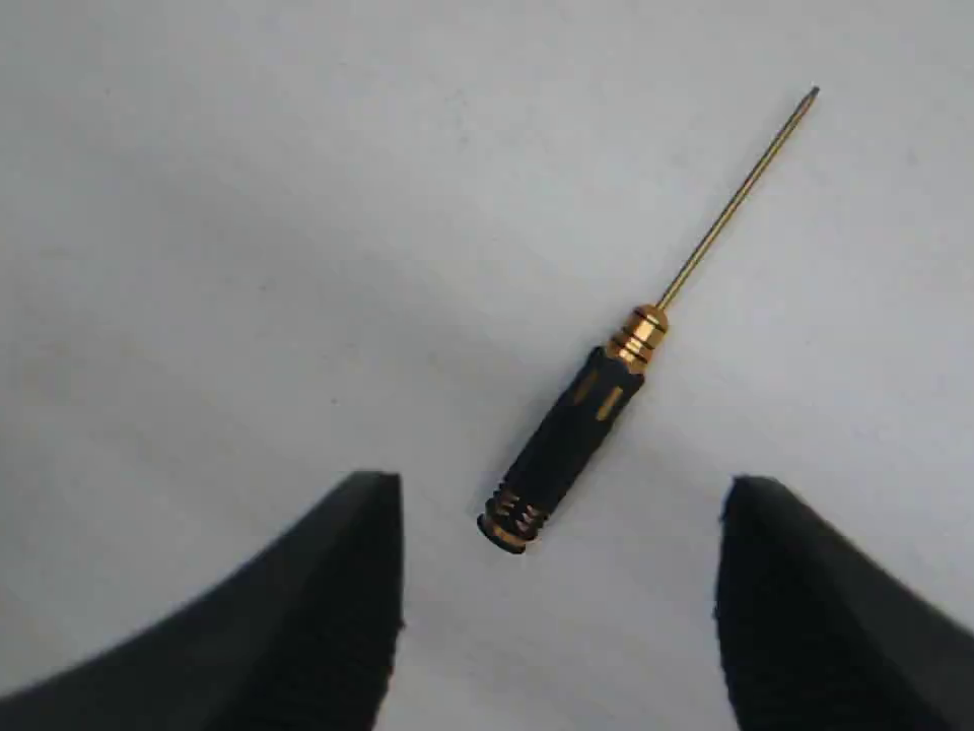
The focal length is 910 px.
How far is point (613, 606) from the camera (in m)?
0.28
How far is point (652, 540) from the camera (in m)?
0.28
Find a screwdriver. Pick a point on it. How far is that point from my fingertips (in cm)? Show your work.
Where the fingertips would meet: at (559, 542), depth ≈ 12.1 cm
Screwdriver: at (572, 437), depth ≈ 27.3 cm
Ahead = object depth - fingertip depth = 27.3 - 12.1 = 15.2 cm
Right of the fingertips ≈ 0.7 cm
Down from the fingertips ≈ 0.2 cm
Straight-line distance = √(ahead² + right² + down²) = √(15.2² + 0.7² + 0.2²) = 15.2 cm
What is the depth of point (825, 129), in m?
0.28
